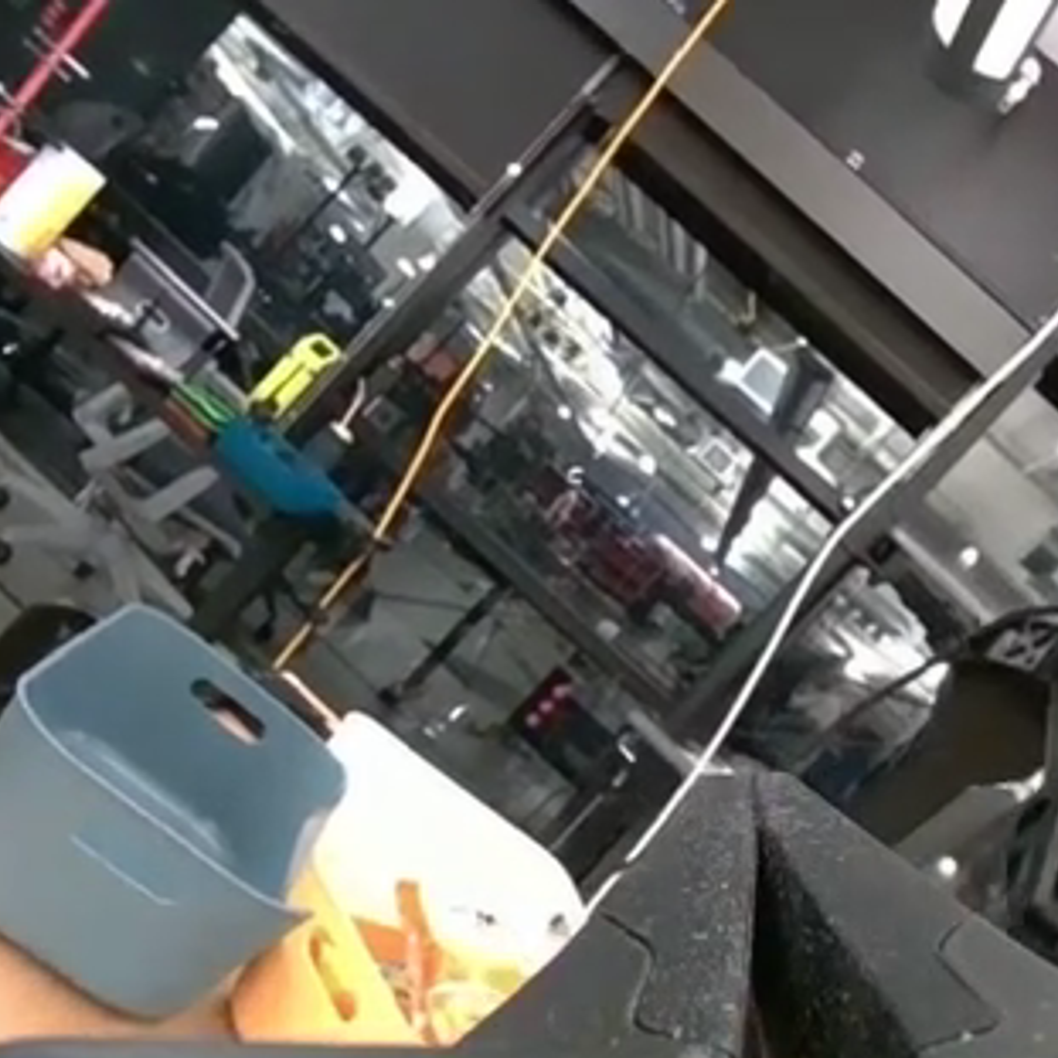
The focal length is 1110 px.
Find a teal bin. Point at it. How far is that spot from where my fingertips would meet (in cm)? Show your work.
Where the fingertips would meet: at (738, 817), depth ~ 11.0 cm
Teal bin: at (130, 753), depth ~ 58.4 cm
Forward = object depth - fingertip depth = 58.4 - 11.0 = 47.4 cm
Right of the fingertips ~ -27.9 cm
Down from the fingertips ~ 5.0 cm
Straight-line distance = sqrt(forward**2 + right**2 + down**2) = sqrt(47.4**2 + (-27.9)**2 + 5.0**2) = 55.2 cm
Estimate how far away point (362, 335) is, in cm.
336.5
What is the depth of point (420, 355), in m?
3.502
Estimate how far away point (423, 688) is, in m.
3.596
